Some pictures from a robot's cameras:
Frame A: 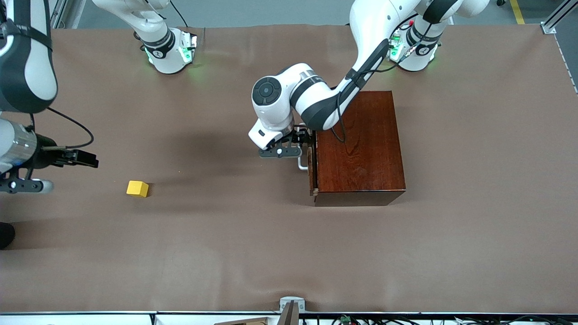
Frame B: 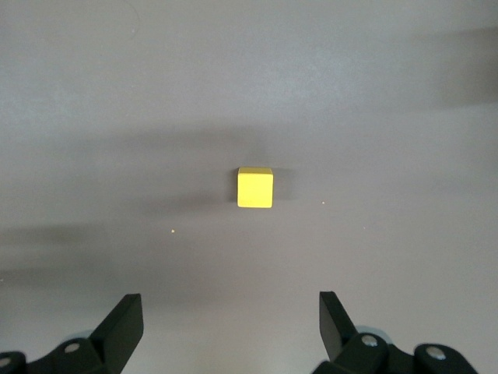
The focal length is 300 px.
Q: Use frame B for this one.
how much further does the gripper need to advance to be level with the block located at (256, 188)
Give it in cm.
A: 26.6 cm
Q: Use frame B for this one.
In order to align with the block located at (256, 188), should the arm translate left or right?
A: right
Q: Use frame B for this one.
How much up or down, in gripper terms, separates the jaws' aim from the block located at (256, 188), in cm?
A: up: 2.9 cm
